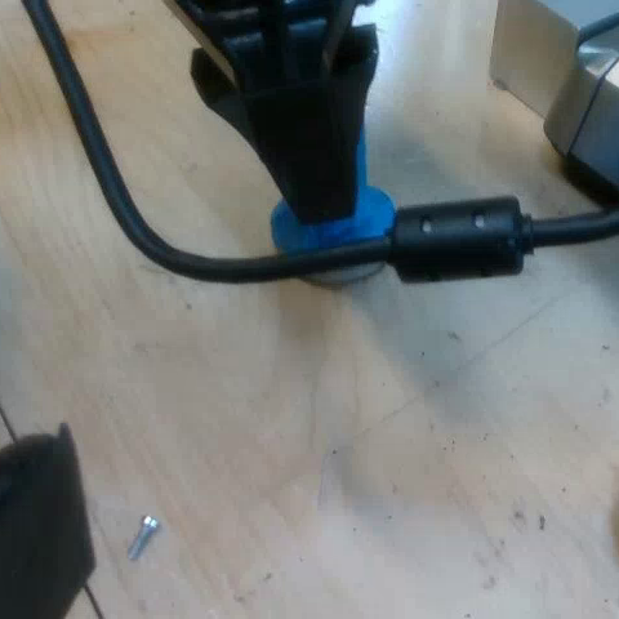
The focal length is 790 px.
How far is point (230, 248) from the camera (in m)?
0.322
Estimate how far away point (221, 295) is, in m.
0.306
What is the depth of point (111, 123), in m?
0.370
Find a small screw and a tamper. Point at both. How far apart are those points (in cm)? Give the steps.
Small screw: pixel (143, 535), depth: about 24.6 cm
Tamper: pixel (364, 216), depth: about 30.4 cm
Gap across the image: about 12.6 cm
Depth gap = 30.4 - 24.6 = 5.8 cm
Total distance = sqrt(gap across the image^2 + depth gap^2) = sqrt(12.6^2 + 5.8^2) = 13.9 cm
